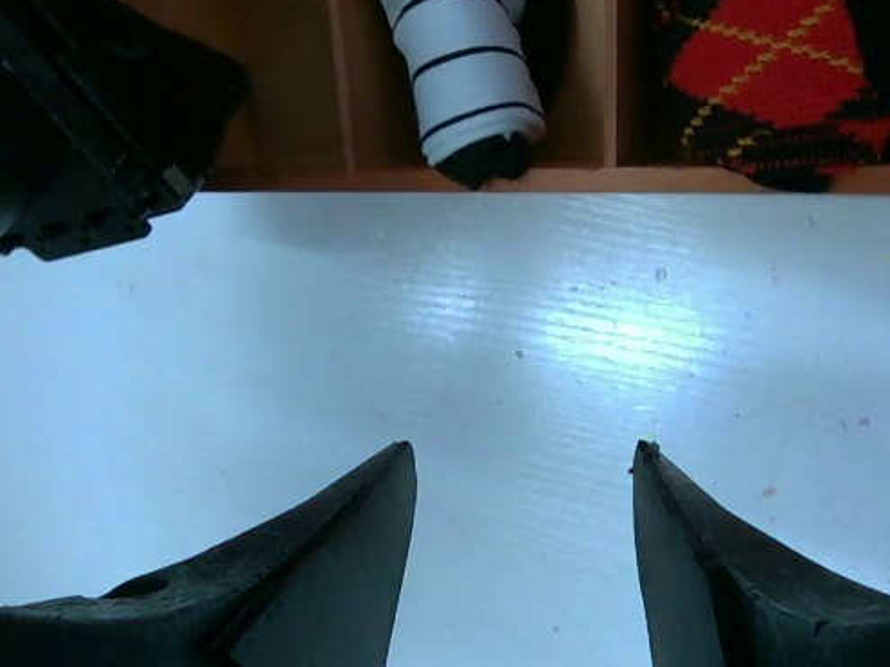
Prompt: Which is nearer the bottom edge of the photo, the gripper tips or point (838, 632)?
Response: Point (838, 632)

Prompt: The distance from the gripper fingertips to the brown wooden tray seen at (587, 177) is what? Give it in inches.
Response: 3 inches

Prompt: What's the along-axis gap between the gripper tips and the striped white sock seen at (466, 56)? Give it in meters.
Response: 0.10 meters

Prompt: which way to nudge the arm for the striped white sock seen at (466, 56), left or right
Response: Left

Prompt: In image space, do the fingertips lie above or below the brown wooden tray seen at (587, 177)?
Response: Below

